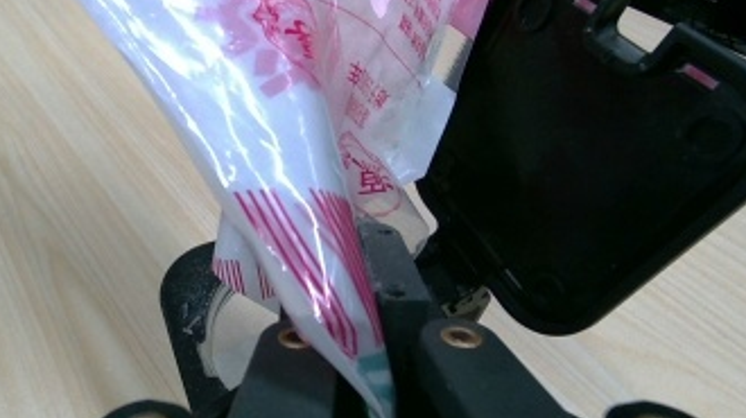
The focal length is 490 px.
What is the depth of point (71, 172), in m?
0.281
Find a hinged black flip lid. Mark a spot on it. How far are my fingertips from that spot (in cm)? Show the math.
Where the fingertips would meet: at (345, 256), depth: about 11.2 cm
Hinged black flip lid: at (611, 143), depth: about 10.3 cm
Ahead = object depth - fingertip depth = 10.3 - 11.2 = -0.9 cm
Right of the fingertips: about 5.5 cm
Down from the fingertips: about -2.4 cm
Straight-line distance = sqrt(ahead^2 + right^2 + down^2) = sqrt((-0.9)^2 + 5.5^2 + (-2.4)^2) = 6.1 cm
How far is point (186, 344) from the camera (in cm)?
12.9
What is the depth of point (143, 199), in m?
0.271
